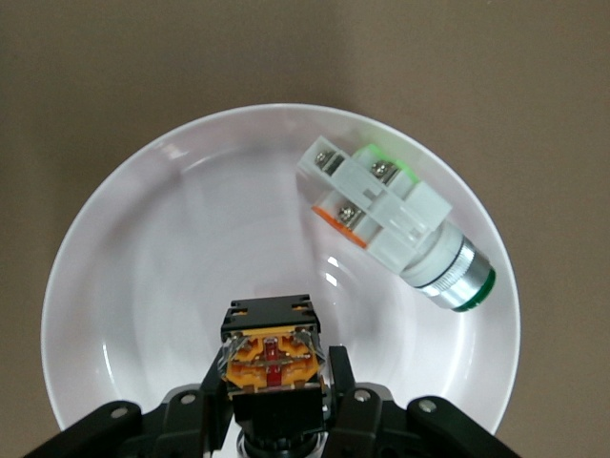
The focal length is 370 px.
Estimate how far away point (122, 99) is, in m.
0.145
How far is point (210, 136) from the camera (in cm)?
13.7
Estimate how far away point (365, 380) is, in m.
0.162
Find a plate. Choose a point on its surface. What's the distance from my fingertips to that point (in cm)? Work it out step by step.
Where the fingertips would meet: pixel (283, 365), depth ≈ 16.4 cm
Plate: pixel (200, 224), depth ≈ 15.0 cm
Forward = object depth − fingertip depth = 15.0 − 16.4 = -1.4 cm
Right of the fingertips ≈ -3.3 cm
Down from the fingertips ≈ -6.2 cm
Straight-line distance = √(forward² + right² + down²) = √((-1.4)² + (-3.3)² + (-6.2)²) = 7.2 cm
